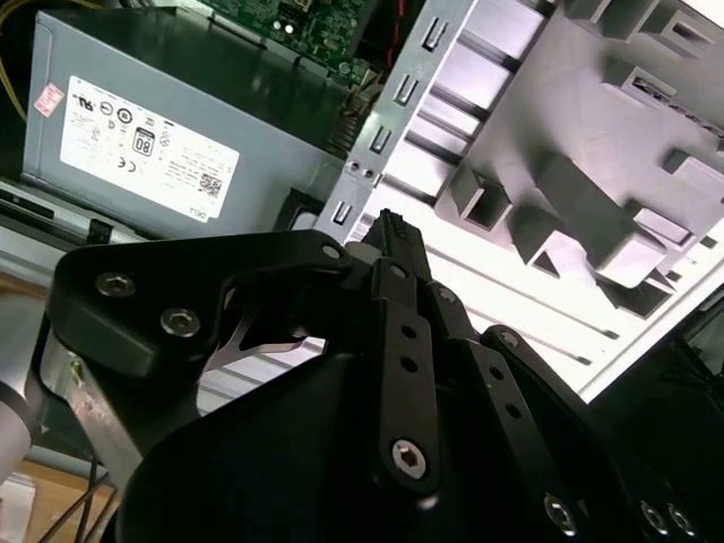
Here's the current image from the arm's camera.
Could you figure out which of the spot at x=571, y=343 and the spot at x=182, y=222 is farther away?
The spot at x=571, y=343 is further.

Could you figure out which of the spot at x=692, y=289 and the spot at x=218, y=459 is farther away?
The spot at x=692, y=289 is further.

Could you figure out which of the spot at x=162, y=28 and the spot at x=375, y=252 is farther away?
The spot at x=162, y=28 is further.

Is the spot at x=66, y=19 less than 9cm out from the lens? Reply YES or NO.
NO

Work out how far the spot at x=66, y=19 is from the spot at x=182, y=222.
My estimate is 9.6cm.

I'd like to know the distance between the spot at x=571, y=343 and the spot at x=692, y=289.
It comes to 11.8cm.

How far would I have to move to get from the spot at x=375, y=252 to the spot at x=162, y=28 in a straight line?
Best guess: 19.7cm.

